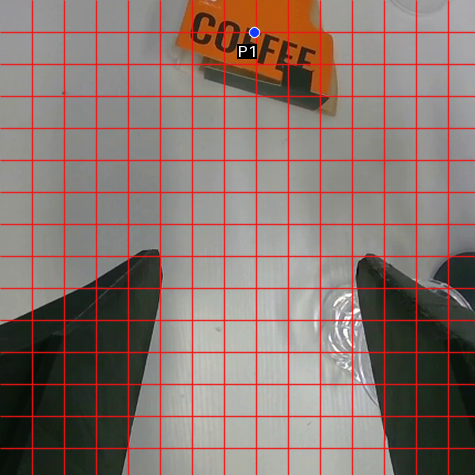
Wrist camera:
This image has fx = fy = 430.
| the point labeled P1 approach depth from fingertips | 24 cm |
